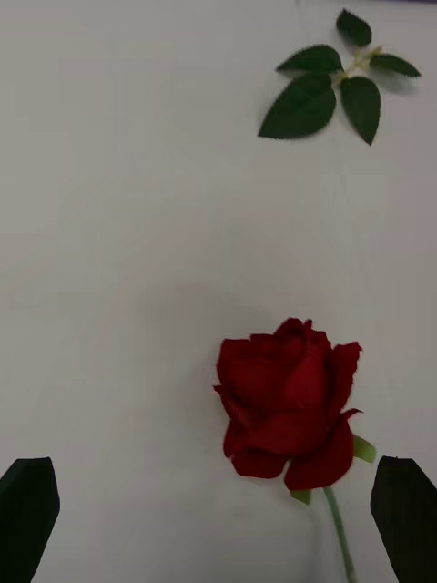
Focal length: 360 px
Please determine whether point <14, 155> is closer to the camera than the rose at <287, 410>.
No.

